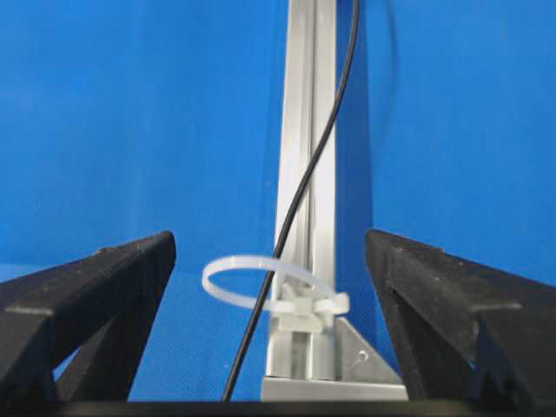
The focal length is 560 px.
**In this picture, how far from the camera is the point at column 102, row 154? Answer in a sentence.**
I'd say 0.336m.

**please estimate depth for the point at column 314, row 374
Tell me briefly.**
0.239m, roughly.

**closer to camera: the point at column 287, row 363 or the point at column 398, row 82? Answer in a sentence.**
The point at column 287, row 363 is closest.

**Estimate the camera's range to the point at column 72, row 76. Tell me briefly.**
Around 0.368m.

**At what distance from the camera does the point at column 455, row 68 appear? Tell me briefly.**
Roughly 0.364m.

